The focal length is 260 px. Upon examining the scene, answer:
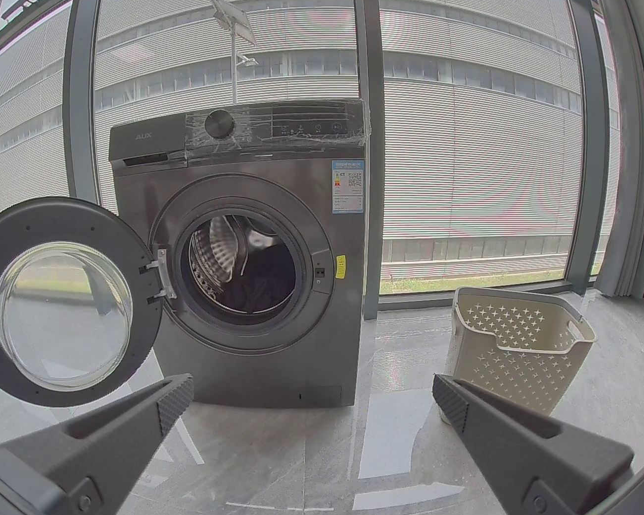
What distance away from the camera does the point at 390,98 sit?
96.6 cm

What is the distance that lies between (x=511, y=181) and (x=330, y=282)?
119.7 cm

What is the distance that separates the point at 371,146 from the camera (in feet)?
3.179

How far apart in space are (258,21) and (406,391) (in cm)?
161.4

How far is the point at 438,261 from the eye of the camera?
1.324m

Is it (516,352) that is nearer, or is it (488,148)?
(516,352)

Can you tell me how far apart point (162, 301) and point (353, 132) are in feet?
1.896

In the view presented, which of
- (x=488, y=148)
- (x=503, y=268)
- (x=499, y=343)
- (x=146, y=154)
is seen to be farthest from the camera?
(x=503, y=268)

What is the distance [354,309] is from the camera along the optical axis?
60.7 cm

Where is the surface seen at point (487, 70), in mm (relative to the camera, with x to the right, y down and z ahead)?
(790, -861, 920)

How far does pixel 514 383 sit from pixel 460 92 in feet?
3.765

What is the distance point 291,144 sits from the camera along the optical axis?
1.556 ft

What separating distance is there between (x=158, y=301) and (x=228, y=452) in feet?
1.460

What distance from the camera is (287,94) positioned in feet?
3.310

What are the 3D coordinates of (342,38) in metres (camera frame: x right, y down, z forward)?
(0.107, -0.978, 0.934)

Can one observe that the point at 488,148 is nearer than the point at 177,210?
No

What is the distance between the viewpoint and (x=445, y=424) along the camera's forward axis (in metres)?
0.647

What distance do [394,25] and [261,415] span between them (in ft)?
5.076

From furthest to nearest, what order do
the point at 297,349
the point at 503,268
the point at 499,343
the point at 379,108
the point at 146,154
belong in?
the point at 503,268, the point at 379,108, the point at 499,343, the point at 297,349, the point at 146,154

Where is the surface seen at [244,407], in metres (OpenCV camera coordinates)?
(-0.234, 0.467, 0.716)

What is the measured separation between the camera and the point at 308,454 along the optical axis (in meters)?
0.585

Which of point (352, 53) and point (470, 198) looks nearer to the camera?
point (352, 53)

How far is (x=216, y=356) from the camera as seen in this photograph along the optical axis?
0.646 meters
